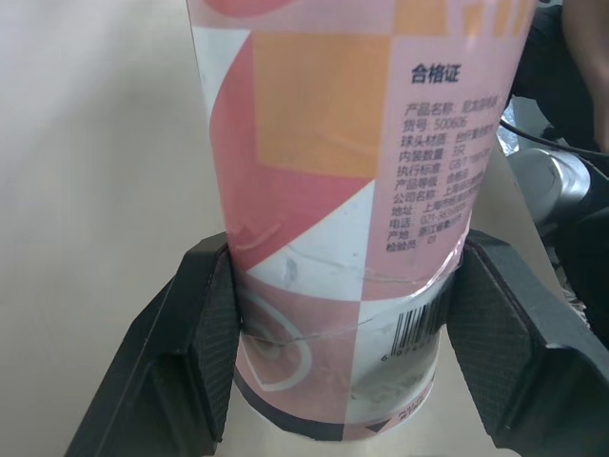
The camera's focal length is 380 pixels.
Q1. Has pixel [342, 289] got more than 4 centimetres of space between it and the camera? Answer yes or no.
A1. Yes

